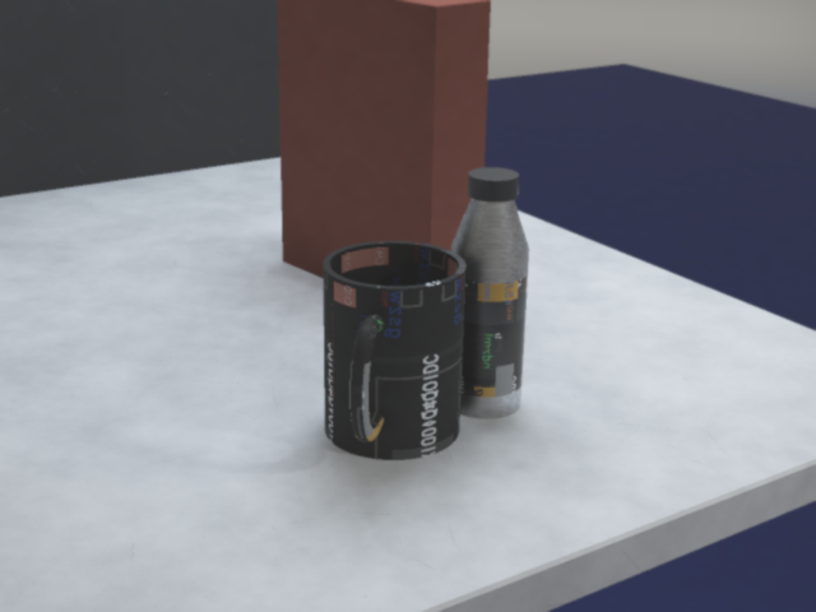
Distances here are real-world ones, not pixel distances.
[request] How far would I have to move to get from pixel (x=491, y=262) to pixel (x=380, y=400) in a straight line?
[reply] about 10.7 cm
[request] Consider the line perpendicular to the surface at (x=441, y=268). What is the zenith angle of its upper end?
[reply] about 90°
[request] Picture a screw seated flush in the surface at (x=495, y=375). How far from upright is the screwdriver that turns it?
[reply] about 90°
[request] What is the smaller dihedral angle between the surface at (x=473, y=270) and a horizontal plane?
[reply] about 90°
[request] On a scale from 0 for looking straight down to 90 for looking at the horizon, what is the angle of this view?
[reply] about 69°
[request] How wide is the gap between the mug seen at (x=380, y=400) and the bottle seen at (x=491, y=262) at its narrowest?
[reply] about 0.4 cm
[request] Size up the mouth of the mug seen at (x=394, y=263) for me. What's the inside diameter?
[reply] about 7.5 cm
